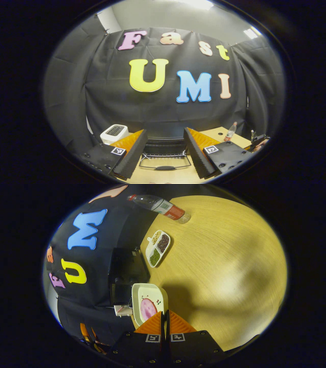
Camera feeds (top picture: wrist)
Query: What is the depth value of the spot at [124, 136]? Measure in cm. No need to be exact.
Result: Roughly 42 centimeters.
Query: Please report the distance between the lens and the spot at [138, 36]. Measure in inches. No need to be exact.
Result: Roughly 26 inches.
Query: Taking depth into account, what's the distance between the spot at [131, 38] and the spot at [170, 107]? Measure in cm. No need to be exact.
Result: Roughly 92 centimeters.
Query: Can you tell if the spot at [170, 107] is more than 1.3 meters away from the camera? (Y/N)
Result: N.
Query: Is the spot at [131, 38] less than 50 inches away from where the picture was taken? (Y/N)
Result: Y.
